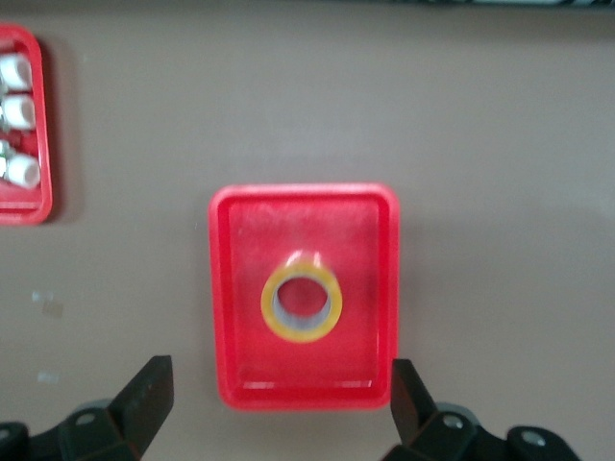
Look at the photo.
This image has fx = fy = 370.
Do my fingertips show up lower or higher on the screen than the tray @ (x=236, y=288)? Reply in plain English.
The fingertips are lower in the camera image.
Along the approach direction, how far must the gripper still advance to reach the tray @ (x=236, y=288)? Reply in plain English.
It's 390 millimeters.
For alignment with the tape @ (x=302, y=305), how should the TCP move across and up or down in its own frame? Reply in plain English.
Go 3 millimeters right and 97 millimeters down.
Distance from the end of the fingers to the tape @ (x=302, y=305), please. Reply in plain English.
My estimate: 401 millimeters.
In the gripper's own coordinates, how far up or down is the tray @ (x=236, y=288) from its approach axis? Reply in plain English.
Move 71 millimeters down.
